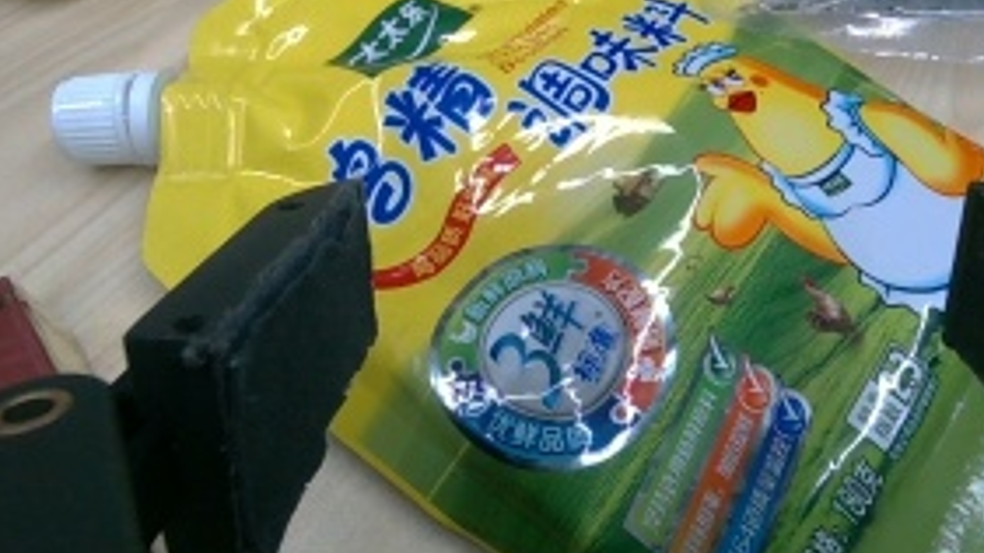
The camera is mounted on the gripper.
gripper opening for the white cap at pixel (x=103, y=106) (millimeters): 21
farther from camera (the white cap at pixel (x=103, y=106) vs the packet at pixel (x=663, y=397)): white cap
